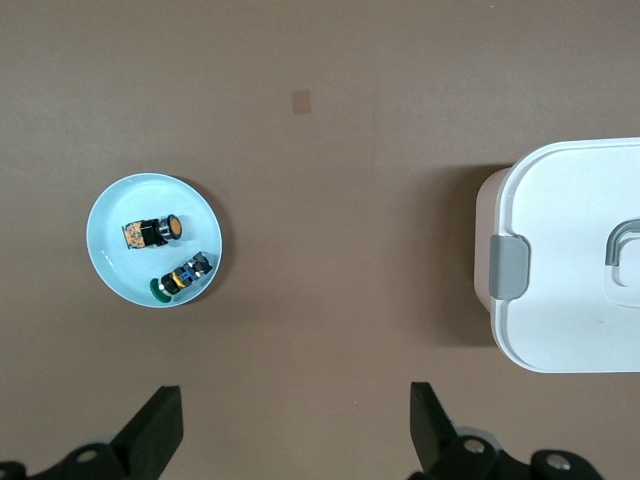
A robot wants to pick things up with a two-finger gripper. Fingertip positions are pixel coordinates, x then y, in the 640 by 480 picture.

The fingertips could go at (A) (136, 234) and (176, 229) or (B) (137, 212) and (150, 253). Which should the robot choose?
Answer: B

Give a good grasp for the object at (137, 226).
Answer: [[150, 211], [162, 252]]

